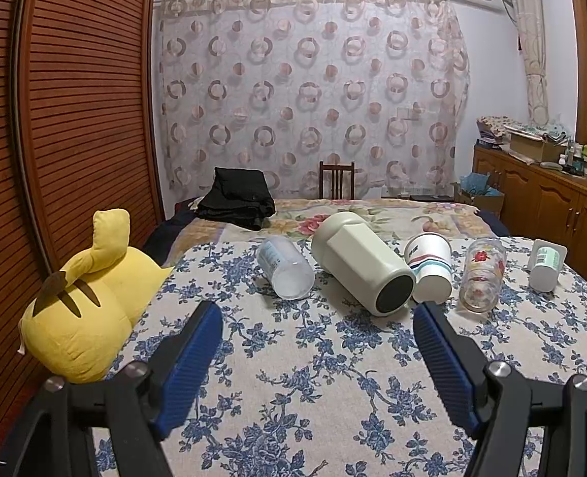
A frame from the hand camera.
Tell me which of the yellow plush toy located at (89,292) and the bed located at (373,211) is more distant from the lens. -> the bed
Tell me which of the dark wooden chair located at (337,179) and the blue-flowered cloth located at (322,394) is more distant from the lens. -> the dark wooden chair
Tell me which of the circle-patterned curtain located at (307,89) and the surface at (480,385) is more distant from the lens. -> the circle-patterned curtain located at (307,89)
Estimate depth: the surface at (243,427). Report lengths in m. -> 0.225 m
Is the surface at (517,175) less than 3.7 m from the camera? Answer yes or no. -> yes
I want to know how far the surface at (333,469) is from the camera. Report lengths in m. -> 0.187 m
